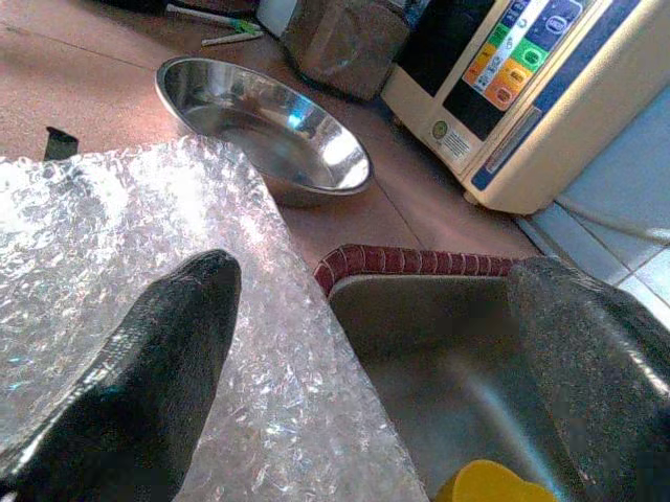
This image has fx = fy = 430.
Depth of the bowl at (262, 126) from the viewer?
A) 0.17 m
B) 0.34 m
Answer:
B
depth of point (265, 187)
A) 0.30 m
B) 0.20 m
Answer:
B
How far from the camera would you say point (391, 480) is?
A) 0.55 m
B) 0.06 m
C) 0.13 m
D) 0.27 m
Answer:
C
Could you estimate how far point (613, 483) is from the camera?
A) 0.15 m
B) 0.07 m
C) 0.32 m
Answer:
B
